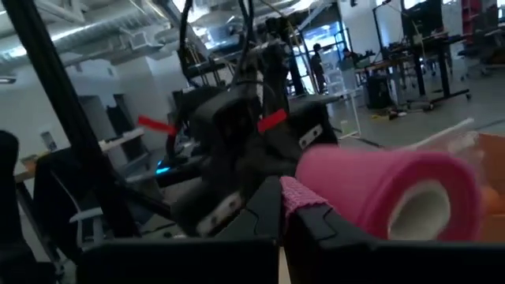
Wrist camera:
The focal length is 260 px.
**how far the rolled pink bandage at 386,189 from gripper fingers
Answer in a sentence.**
The gap between the jaw tips and the rolled pink bandage at 386,189 is about 42 mm.

